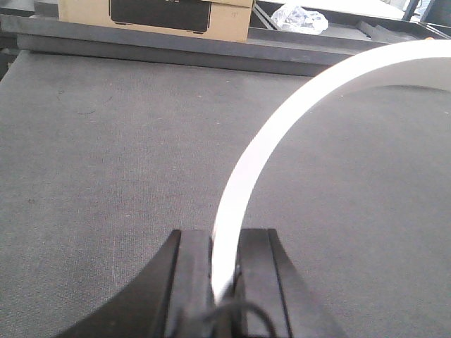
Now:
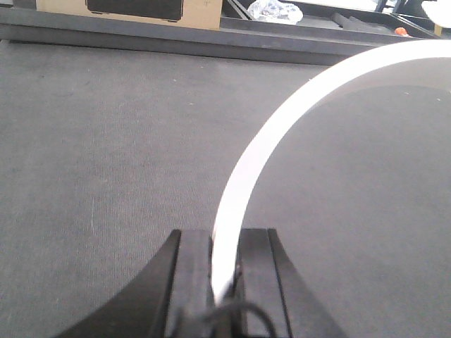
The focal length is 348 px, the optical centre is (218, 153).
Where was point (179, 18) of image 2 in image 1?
[205, 30]
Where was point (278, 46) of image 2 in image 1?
[308, 59]
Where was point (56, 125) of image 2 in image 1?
[76, 147]
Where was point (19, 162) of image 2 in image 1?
[37, 189]
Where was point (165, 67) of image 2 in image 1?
[190, 81]
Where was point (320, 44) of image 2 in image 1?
hidden
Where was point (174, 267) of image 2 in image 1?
on the gripper
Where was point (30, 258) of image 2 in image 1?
[46, 309]
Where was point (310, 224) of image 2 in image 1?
[355, 269]
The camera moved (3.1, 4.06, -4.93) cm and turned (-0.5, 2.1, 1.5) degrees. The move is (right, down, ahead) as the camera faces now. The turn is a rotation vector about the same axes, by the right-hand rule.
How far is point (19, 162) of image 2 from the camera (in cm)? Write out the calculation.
In image 1: (37, 189)
Lens distortion: small
Corrected for the turn = (37, 189) rotated by (0.5, -2.1, -1.5) degrees = (22, 192)
Shift in y = 192 − 162 = 30 px
Pixels from centre = 192 − 153 = 39 px
Depth = (focal length × move down − pixels from centre × move ahead) / shift = (348 × 4.06 − 39 × (-4.93)) / 30 = (1412.88 − (-192.27)) / 30 = 1605.15 / 30 = 53.5 cm
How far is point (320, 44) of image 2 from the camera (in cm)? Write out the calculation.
In image 1: hidden, so can't triangulate
Depth ≈ 107.9 cm
